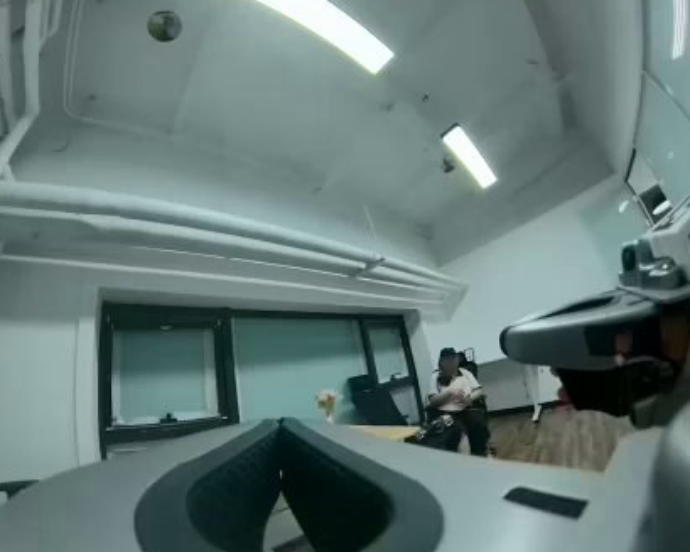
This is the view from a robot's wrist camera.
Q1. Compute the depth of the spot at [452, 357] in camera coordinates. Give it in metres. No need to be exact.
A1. It's 2.56 metres away.

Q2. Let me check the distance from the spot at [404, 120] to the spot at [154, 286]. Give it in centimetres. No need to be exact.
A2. About 262 centimetres apart.

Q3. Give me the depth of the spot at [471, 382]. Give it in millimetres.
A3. It's 2440 millimetres away.

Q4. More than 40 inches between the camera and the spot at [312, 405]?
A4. yes

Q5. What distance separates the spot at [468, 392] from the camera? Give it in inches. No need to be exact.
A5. About 91 inches from the camera.

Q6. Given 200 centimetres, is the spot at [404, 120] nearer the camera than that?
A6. no

